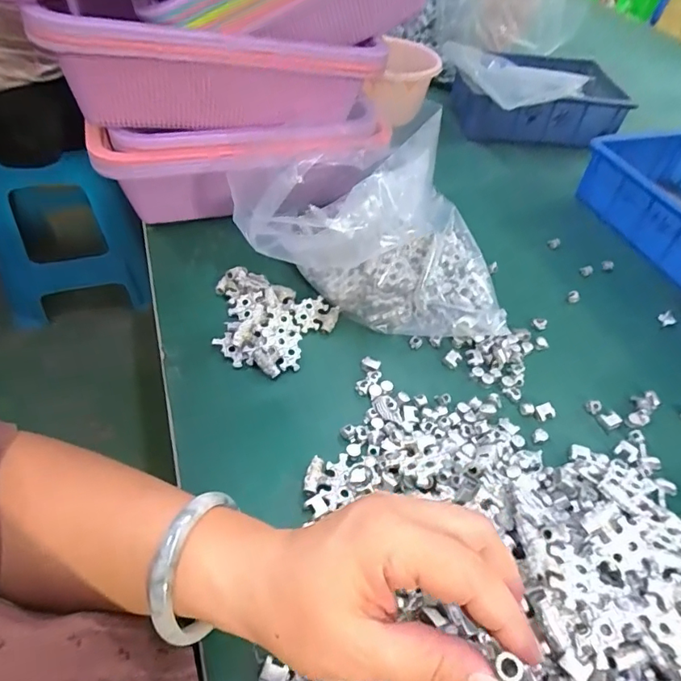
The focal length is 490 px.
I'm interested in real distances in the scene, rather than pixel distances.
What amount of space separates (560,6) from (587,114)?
0.262m

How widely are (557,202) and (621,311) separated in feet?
0.684

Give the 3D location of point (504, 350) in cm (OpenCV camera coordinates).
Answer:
(14.5, 0.9, 43.2)

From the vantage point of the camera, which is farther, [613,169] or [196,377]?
[613,169]

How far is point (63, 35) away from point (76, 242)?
1.344 meters

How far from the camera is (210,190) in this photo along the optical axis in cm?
48.6

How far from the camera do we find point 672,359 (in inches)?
18.01

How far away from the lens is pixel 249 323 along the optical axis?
41.1 centimetres

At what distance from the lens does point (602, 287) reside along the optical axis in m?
0.522

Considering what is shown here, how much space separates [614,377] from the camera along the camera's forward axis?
43.3cm

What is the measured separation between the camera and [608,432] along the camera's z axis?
0.389 metres

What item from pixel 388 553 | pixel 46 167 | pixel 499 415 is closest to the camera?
pixel 388 553

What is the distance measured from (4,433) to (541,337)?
0.417m

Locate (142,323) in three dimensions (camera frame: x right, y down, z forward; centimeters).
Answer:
(-52.2, -4.4, 128.7)

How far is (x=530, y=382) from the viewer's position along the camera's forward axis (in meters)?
0.417

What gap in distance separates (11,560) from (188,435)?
15.5cm

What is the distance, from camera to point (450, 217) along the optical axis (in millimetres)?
458

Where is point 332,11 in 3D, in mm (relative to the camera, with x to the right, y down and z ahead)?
(-7, -288, 428)

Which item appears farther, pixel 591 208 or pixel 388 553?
pixel 591 208

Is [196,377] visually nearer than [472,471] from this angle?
No

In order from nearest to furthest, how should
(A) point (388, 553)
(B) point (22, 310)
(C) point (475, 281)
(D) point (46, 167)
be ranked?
1. (A) point (388, 553)
2. (C) point (475, 281)
3. (D) point (46, 167)
4. (B) point (22, 310)

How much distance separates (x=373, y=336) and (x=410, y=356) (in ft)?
0.123

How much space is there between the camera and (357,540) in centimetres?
18.8
